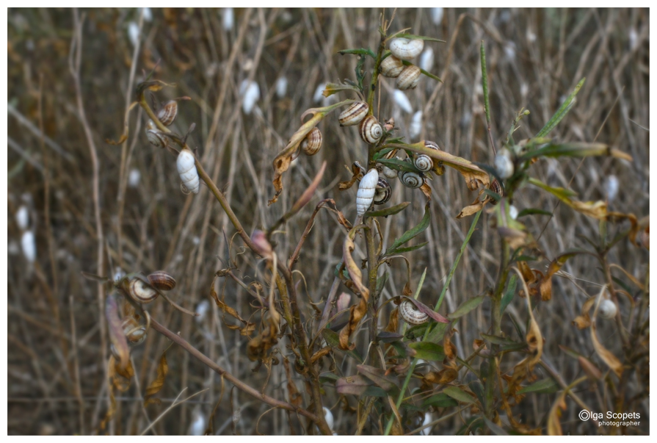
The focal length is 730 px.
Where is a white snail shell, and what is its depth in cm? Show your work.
Pixel: (366, 191)
Opposite edges: (358, 215), (374, 169)
Size in pixels = sqrt((374 - 358)**2 + (215 - 169)**2) = 49 px
Actual size ~ 2.2 cm
Distance = focal length * actual size / size in pixels = 730 * 2.2 / 49 = 32.8 cm
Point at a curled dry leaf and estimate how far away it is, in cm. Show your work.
Pixel: (295, 143)
Opposite edges: (269, 203), (344, 100)
Size in pixels = sqrt((344 - 269)**2 + (203 - 100)**2) = 127 px
Actual size ~ 5.5 cm
Distance = focal length * actual size / size in pixels = 730 * 5.5 / 127 = 31.6 cm
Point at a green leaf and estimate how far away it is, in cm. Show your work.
Pixel: (561, 111)
Opposite edges: (541, 136), (586, 78)
Size in pixels = sqrt((586 - 541)**2 + (136 - 78)**2) = 73 px
Actual size ~ 3.1 cm
Distance = focal length * actual size / size in pixels = 730 * 3.1 / 73 = 31.0 cm
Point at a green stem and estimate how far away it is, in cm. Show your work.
Pixel: (437, 308)
Opposite edges: (384, 433), (476, 213)
Size in pixels = sqrt((476 - 384)**2 + (433 - 213)**2) = 238 px
Actual size ~ 11.1 cm
Distance = focal length * actual size / size in pixels = 730 * 11.1 / 238 = 34.0 cm
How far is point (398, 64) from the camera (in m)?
0.321
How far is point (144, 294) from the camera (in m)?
0.314
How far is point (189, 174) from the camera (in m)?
0.316
